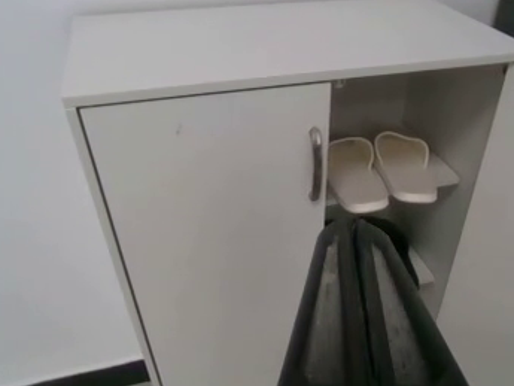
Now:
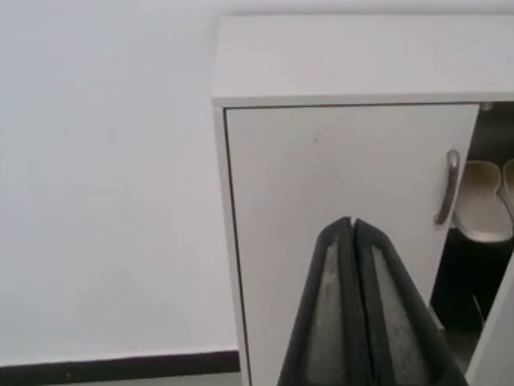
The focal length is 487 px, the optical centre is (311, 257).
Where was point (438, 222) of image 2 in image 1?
[314, 199]
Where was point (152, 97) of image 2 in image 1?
[14, 106]
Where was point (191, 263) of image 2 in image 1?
[87, 275]
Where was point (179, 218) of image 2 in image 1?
[66, 230]
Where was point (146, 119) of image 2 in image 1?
[11, 131]
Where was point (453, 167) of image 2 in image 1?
[318, 144]
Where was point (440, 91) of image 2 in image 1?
[292, 73]
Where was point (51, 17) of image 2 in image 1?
out of view
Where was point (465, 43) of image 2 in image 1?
[319, 28]
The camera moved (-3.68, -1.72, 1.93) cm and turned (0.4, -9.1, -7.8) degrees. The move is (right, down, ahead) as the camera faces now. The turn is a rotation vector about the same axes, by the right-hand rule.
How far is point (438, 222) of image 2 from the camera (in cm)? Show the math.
In image 1: (314, 199)
Lens distortion: small
Corrected for the turn = (314, 199) rotated by (-0.4, 9.1, 7.8) degrees = (400, 208)
Disparity in x = 400 - 438 = -38 px
Pixels from centre = 400 - 311 = 89 px
Depth = (focal length × move right - pixels from centre × move ahead) / disparity = (487 × (-3.68) - 89 × 1.93) / (-38) = (-1792.16 - 171.77) / (-38) = -1963.93 / (-38) = 51.7 cm
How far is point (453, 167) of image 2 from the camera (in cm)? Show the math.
In image 1: (318, 144)
Lens distortion: small
Corrected for the turn = (318, 144) rotated by (-0.4, 9.1, 7.8) degrees = (411, 153)
Disparity in x = 411 - 453 = -42 px
Pixels from centre = 411 - 311 = 100 px
Depth = (focal length × move right - pixels from centre × move ahead) / disparity = (487 × (-3.68) - 100 × 1.93) / (-42) = (-1792.16 - 193) / (-42) = -1985.16 / (-42) = 47.3 cm
